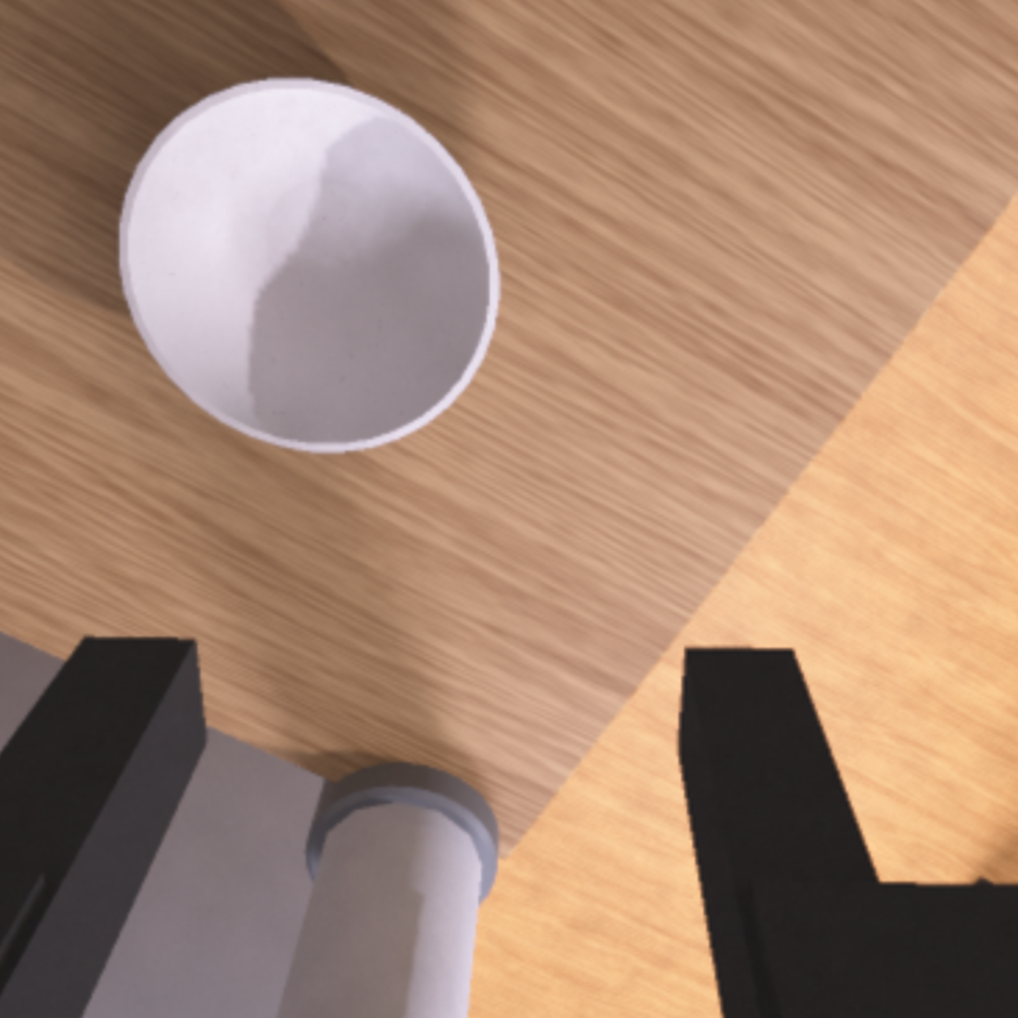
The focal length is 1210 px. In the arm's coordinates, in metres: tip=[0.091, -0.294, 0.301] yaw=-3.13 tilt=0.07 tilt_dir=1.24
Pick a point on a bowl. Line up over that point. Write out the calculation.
Bowl: pixel (310, 265)
Where the gripper would land: (541, 134)
Error right in the image ≈ -0.085 m
Error up in the image ≈ -0.048 m
Image right, in the arm's axes = (cos(yaw), sin(yaw)) = (cos(-3.13), sin(-3.13)) = (-1.000, -0.012)
Image up, in the arm's axes = (-sin(yaw), cos(yaw)) = (0.012, -1.000)
Move = error right × image right + error up × image up = -0.085 × (-1.000, -0.012) + (-0.048) × (0.012, -1.000) = (0.084, 0.049) m
Target = tip + move = (0.091, -0.294) + (0.084, 0.049) = (0.175, -0.245) m
Distance to move = √(0.084² + 0.049²) = 0.097 m
Lined up to begin with (within 0.02 m)? 0.097 ≥ 0.02, so no
